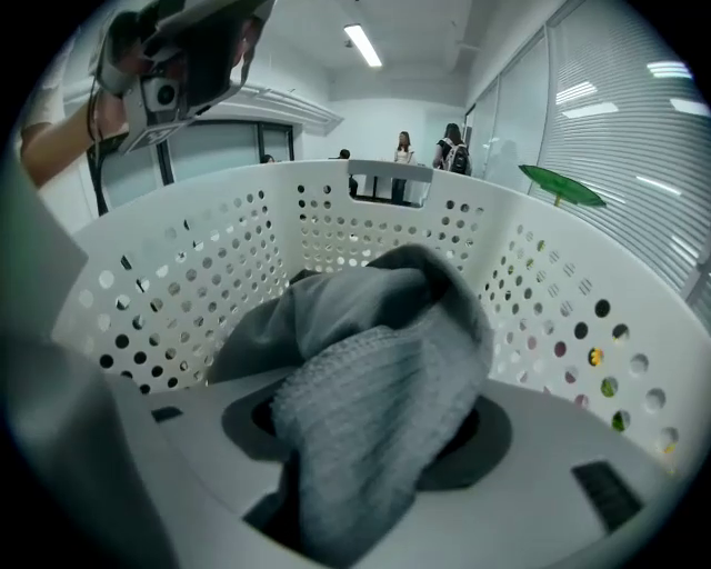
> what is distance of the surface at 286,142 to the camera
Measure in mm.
2758 mm
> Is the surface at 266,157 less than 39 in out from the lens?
No
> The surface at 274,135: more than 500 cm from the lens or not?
No
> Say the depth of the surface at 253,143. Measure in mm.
2135 mm
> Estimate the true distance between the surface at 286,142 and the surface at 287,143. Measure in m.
0.042 m
